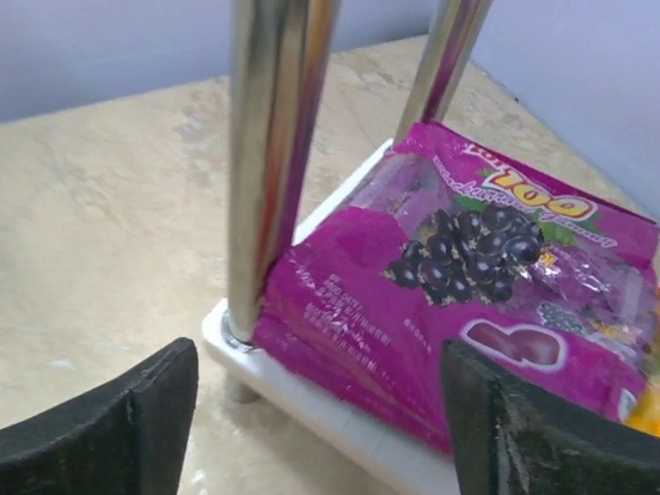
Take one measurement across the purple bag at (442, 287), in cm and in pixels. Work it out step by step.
Actual size ~ 13.7 cm
Endpoints: (316, 230), (643, 380)
Size in pixels = sqrt((643 - 316)**2 + (380 - 230)**2) = 360 px
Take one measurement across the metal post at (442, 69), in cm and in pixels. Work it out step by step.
Actual size ~ 2.2 cm
Endpoints: (421, 61), (460, 77)
Size in pixels = sqrt((460 - 421)**2 + (77 - 61)**2) = 42 px
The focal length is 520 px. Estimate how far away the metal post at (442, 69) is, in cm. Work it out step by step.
Depth = focal length * actual size / size in pixels = 520 * 2.2 / 42 = 27.2 cm
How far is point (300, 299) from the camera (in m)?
0.189
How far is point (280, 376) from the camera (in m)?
0.238
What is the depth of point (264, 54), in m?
0.125
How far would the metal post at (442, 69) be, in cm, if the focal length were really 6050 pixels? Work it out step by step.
Depth = focal length * actual size / size in pixels = 6050 * 2.2 / 42 = 316.9 cm
